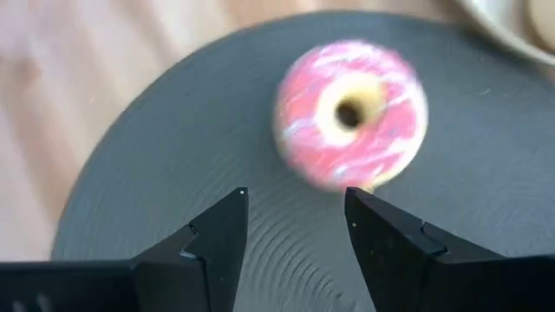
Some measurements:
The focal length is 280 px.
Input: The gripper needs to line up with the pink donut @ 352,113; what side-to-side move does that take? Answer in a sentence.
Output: The off-center distance of the pink donut @ 352,113 from the gripper centerline is 3.2 cm right.
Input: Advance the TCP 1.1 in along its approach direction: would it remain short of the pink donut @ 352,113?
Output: Yes.
